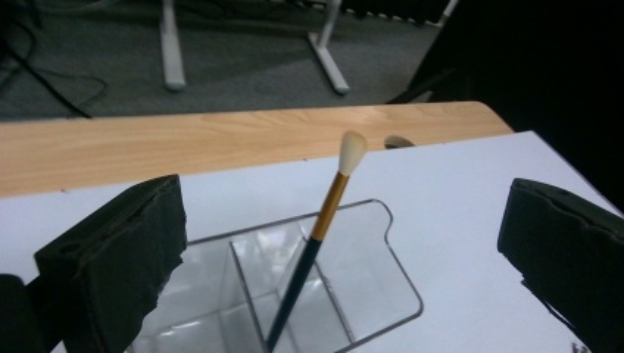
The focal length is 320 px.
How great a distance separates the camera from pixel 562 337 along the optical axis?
0.28m

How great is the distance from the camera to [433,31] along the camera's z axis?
2.40m

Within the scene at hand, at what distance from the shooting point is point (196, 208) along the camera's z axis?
25.8 centimetres

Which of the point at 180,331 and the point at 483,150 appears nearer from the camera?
the point at 180,331

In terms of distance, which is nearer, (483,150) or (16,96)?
(483,150)

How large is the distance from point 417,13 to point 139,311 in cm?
268.2

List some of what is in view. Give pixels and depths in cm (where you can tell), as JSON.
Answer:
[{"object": "white table sheet", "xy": [456, 191], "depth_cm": 35.8}, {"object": "clear plastic holder", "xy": [368, 294]}, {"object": "brush", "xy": [320, 224], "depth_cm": 15.4}]

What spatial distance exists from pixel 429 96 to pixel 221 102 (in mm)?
988

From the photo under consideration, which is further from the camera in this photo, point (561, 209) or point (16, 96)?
point (16, 96)

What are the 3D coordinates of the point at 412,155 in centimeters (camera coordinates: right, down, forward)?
(11.9, -2.6, 37.8)

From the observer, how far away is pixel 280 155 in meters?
0.35

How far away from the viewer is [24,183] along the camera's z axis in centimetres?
25.4

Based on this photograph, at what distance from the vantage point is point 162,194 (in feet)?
0.25

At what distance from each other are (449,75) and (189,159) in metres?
1.33

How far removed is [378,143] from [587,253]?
0.35 m

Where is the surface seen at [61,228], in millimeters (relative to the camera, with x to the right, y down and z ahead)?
(-174, 36, 220)

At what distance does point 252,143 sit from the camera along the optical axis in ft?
1.13

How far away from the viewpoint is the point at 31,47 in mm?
1203
